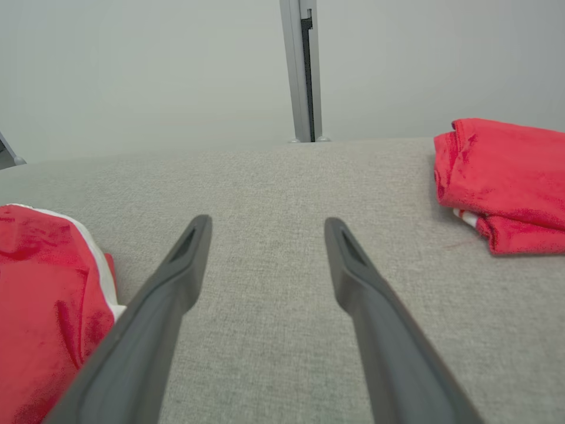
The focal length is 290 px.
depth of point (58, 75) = 696 mm
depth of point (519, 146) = 257 mm
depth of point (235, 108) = 666 mm
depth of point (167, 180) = 337 mm
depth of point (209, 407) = 143 mm
